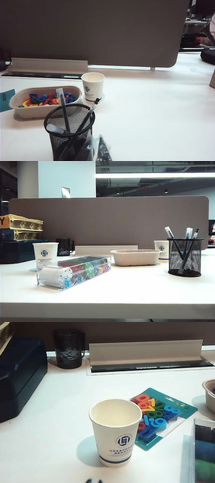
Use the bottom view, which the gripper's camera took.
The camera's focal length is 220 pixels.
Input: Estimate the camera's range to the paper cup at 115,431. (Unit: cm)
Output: Around 29.2 centimetres.
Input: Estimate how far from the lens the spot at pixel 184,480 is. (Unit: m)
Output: Around 0.318 metres.
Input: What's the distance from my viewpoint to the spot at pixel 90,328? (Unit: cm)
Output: Around 68.4 centimetres.
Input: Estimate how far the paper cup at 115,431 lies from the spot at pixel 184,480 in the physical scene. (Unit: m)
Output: Around 0.126 metres.
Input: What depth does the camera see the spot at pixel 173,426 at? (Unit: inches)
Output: Around 16.5 inches.
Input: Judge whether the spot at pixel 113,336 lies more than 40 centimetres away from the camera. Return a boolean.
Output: True
